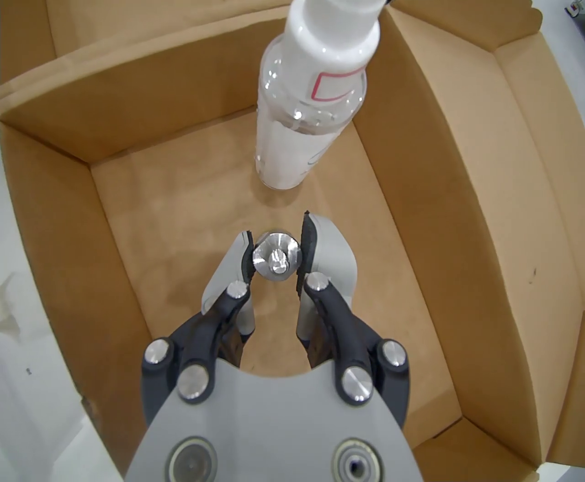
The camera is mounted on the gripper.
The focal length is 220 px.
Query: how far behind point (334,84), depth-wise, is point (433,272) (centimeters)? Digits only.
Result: 9.5
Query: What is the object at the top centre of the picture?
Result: A bottle with a white top.
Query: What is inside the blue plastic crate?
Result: The container is actually a brown cardboard box, and it holds a clear and white bottle and a small metal object.
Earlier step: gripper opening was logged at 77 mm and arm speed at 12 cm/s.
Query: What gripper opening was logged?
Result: The logged gripper opening was 77 mm.
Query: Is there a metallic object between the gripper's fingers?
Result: Yes, a small round one.
